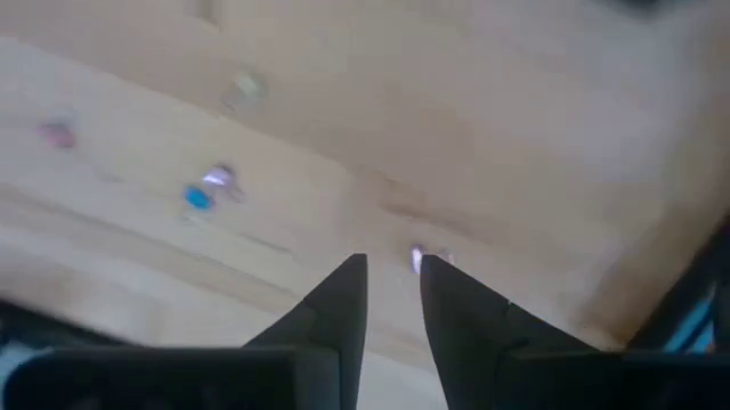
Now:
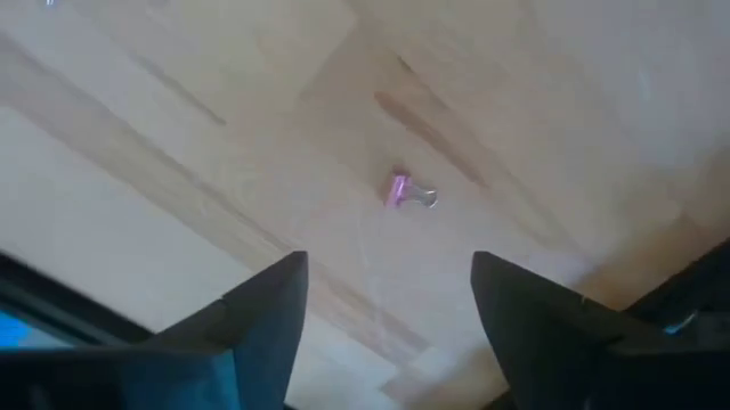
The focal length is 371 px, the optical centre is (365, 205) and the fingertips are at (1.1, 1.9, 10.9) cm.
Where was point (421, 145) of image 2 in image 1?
[423, 224]
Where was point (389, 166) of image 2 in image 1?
[406, 244]
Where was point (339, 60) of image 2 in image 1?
[351, 194]
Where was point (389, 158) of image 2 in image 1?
[404, 239]
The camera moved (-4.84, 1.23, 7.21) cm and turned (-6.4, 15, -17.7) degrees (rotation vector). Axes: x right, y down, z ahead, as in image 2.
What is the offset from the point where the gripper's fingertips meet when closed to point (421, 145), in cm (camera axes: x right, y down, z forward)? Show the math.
Match in image 1: (423, 224)
Lens distortion: small
Corrected for the turn = (423, 224) rotated by (6.4, -15, 17.7) degrees = (325, 185)
Parallax in x = 325 - 421 = -96 px
Pixels from centre = 325 - 365 = -40 px
Depth = (focal length * move right - pixels from centre * move ahead) / parallax = (371 * (-4.84) - (-40) * 7.21) / (-96) = (-1795.64 - (-288.4)) / (-96) = -1507.24 / (-96) = 15.7 cm
Right of the camera = (x - centre x) * depth / focal length = (421 - 365) * 15.7 / 371 = 2.4 cm
Down from the camera = (y - centre y) * depth / focal length = (145 - 205) * 15.7 / 371 = -2.5 cm
From the fingertips = (right, down, depth) - fingertips = (2.4, -2.5, 15.7) - (1.1, 1.9, 10.9) = (1.3, -4.4, 4.8) cm
Between the fingers? no
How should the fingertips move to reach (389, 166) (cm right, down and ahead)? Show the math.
Match in image 1: (406, 244)
Lens distortion: small
Corrected for the turn = (406, 244) rotated by (6.4, -15, 17.7) degrees = (302, 199)
Parallax in x = 302 - 389 = -87 px
Pixels from centre = 302 - 365 = -63 px
Depth = (focal length * move right - pixels from centre * move ahead) / parallax = (371 * (-4.84) - (-63) * 7.21) / (-87) = (-1795.64 - (-454.23)) / (-87) = -1341.41 / (-87) = 15.4 cm
Right of the camera = (x - centre x) * depth / focal length = (389 - 365) * 15.4 / 371 = 1.0 cm
Down from the camera = (y - centre y) * depth / focal length = (166 - 205) * 15.4 / 371 = -1.6 cm
From the fingertips = (right, down, depth) - fingertips = (1.0, -1.6, 15.4) - (1.1, 1.9, 10.9) = (-0.1, -3.5, 4.5) cm
Between the fingers? no
